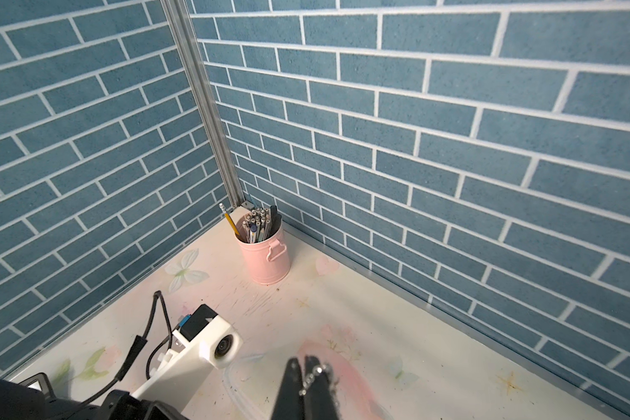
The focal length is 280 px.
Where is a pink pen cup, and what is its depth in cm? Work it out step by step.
Location: (265, 256)
Endpoints: (246, 265), (287, 248)
Span in pixels = sqrt((287 - 246)**2 + (265 - 248)**2) = 44 px
True span ~ 8.6 cm
Depth = focal length * true span / span in pixels = 280 * 8.6 / 44 = 54.7 cm
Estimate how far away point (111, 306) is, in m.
0.600
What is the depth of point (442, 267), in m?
0.462
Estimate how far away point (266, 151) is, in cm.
63.3
